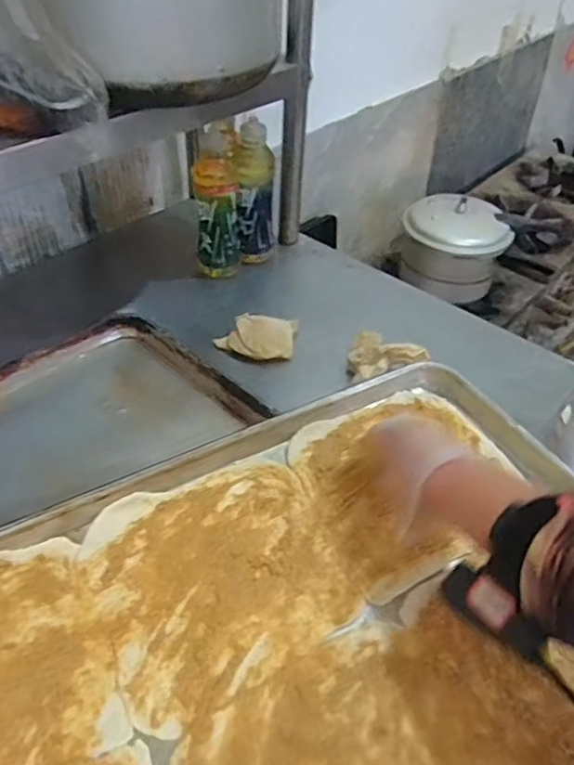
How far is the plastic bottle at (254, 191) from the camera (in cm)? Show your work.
Edges: (254, 116), (254, 263)
Physical size ~ 23.7 cm
Apparent size = 263 - 116 = 147 px
Focal length ~ 600 px
Depth = focal length * physical size / apparent size = 600 * 23.7 / 147 = 96.7 cm
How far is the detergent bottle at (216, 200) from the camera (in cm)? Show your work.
Edges: (211, 125), (221, 278)
Physical size ~ 24.3 cm
Apparent size = sqrt((221 - 211)**2 + (278 - 125)**2) = 153 px
Depth = focal length * physical size / apparent size = 600 * 24.3 / 153 = 95.3 cm
